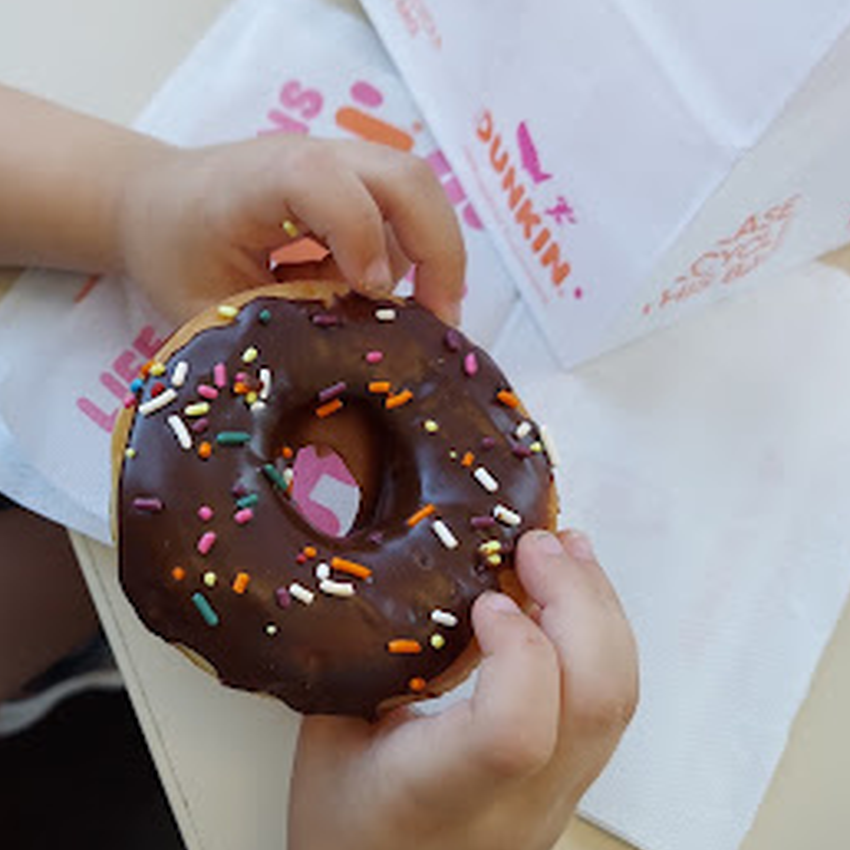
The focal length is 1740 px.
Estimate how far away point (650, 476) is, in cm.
40.7
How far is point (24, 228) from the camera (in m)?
0.42
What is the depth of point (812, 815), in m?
0.39
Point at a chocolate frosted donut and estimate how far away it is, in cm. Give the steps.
Position in the image: (271, 551)
Endpoints: (116, 446), (551, 525)
Apparent span = √((551 - 116)² + (525 - 446)²) = 442 px
Real span ≈ 8.8 cm
Distance = focal length · real span / apparent span = 1740 · 8.8 / 442 = 34.6 cm
